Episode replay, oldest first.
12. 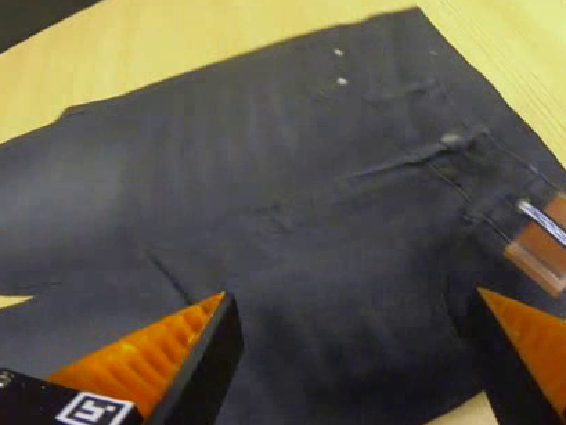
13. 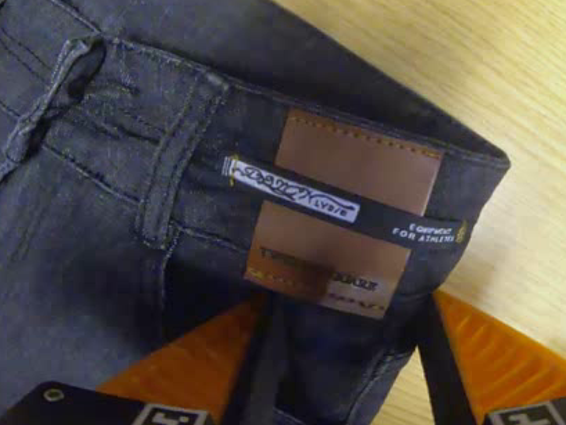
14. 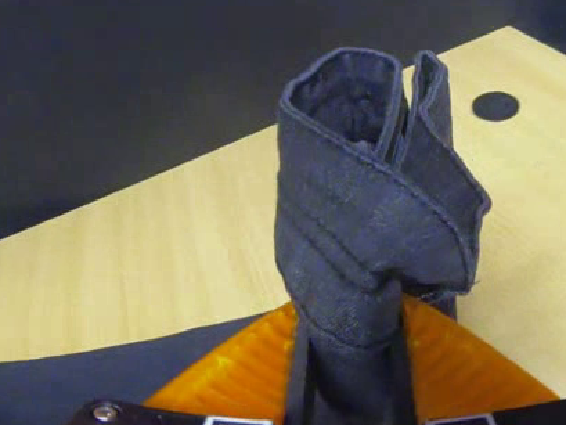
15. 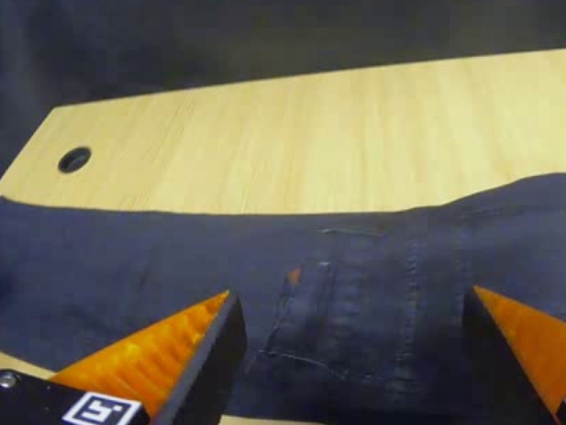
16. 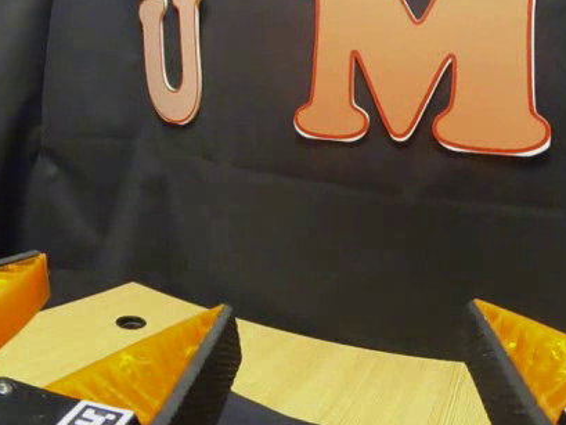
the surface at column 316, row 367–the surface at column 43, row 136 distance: 34.5 in
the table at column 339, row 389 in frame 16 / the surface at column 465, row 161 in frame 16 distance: 15.6 in
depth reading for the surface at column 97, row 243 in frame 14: 17.6 in
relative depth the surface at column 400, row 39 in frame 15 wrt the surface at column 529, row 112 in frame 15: 3.3 in
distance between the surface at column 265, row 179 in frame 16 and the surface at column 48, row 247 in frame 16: 25.7 in
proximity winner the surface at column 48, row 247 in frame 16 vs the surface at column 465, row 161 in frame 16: The surface at column 465, row 161 in frame 16
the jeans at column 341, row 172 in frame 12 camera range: 11.6 in
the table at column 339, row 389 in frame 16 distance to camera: 23.1 in
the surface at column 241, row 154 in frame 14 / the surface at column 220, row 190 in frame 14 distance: 2.3 in
